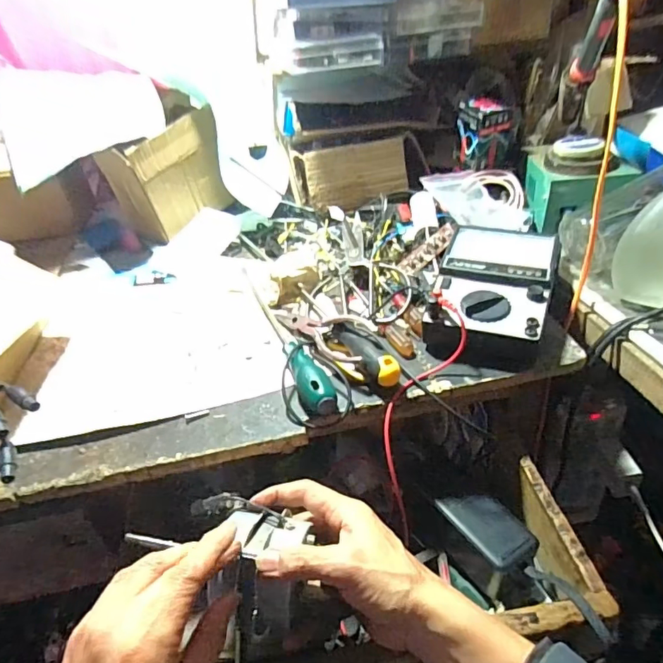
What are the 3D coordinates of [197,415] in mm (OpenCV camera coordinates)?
(-123, 77, 456)

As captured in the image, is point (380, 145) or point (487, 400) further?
point (380, 145)

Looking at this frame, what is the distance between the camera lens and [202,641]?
29.9cm

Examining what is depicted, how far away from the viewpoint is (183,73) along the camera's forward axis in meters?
0.841

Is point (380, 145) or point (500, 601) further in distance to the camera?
point (380, 145)

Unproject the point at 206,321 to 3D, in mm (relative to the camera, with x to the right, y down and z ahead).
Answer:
(-143, -11, 568)

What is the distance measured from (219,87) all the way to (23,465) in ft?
2.256

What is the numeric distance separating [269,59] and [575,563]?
0.806 metres

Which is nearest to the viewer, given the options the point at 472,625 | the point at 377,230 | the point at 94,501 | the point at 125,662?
the point at 125,662

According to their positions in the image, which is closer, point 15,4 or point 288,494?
point 288,494

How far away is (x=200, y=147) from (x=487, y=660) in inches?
25.58

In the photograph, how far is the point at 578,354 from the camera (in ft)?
1.522

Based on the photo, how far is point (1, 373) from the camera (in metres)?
0.525

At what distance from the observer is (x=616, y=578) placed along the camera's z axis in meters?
0.625

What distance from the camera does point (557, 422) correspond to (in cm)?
55.1

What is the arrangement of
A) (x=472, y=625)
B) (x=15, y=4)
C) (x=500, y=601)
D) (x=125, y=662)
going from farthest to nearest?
(x=15, y=4), (x=500, y=601), (x=472, y=625), (x=125, y=662)

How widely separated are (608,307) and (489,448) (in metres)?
0.187

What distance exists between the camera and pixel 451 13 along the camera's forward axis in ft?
1.939

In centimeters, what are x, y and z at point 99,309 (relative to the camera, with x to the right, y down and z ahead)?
(-28.5, -2.7, 61.2)

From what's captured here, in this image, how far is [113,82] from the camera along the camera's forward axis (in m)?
0.827

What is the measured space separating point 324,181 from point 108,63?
0.452m

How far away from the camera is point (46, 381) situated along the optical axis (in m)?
0.516

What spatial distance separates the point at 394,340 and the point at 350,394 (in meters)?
0.084
